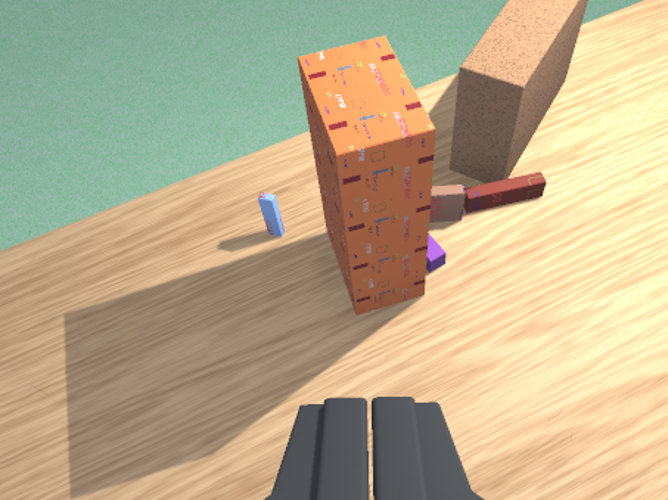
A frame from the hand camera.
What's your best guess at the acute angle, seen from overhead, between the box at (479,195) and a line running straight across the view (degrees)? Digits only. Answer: 12
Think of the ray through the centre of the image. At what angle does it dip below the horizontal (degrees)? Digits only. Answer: 55
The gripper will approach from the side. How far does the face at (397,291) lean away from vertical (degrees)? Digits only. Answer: 0
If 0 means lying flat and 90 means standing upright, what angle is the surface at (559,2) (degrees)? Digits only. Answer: 0
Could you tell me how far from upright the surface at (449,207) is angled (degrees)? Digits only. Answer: 0
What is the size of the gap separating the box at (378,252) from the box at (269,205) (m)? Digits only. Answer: 0.046
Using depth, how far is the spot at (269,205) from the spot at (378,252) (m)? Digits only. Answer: 0.149
